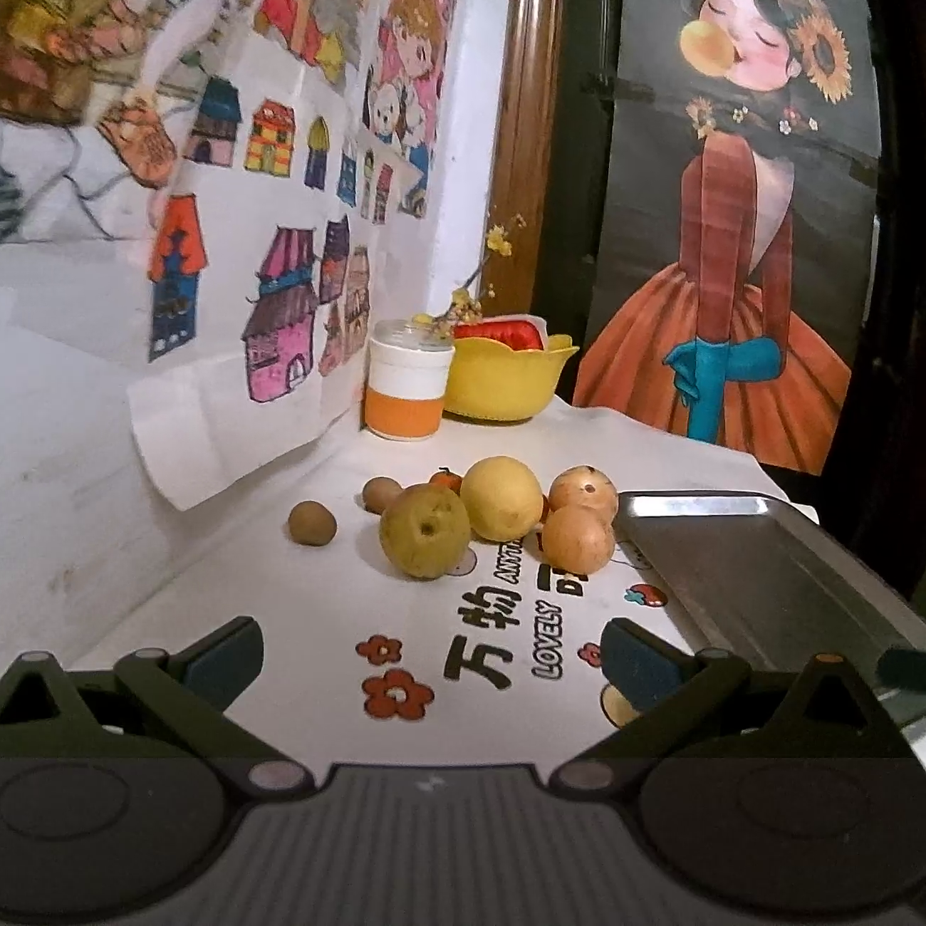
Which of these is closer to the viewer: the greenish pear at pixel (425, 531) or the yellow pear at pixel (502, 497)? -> the greenish pear
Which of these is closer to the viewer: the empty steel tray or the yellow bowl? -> the empty steel tray
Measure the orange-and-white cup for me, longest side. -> 124mm
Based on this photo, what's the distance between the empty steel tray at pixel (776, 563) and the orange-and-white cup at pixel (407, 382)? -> 366mm
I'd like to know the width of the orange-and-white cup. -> 79mm
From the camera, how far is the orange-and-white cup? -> 492mm
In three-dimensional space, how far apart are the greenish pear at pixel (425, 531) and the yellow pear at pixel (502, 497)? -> 72mm
